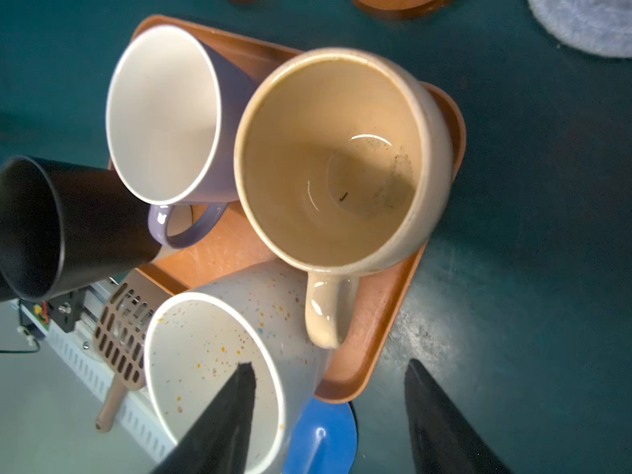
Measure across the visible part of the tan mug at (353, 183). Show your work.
Actual size ≈ 9.2 cm
Edges: (290, 60), (395, 263)
Size in the image = √((395 − 290)² + (263 − 60)²) = 229 px
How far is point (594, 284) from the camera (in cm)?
15.4
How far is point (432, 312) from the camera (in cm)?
18.6
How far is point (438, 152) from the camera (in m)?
0.103
